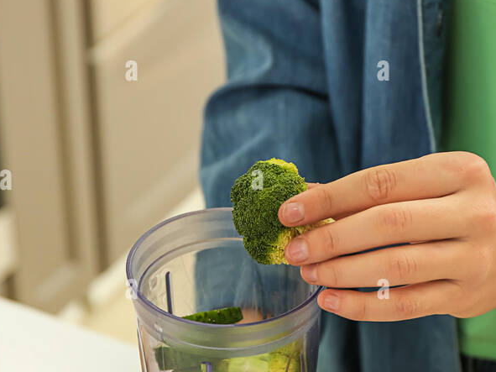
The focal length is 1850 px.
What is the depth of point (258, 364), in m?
1.088
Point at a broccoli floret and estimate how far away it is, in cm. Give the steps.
Pixel: (265, 208)
Edge pixels: (263, 264), (268, 159)
Size in the image = √((268 − 263)² + (264 − 159)²) = 105 px
Physical size ≈ 6.0 cm
Distance = focal length × physical size ÷ size in the image = 1850 × 6.0 ÷ 105 = 105.7 cm
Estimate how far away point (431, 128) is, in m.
1.343
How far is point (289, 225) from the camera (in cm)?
104.2
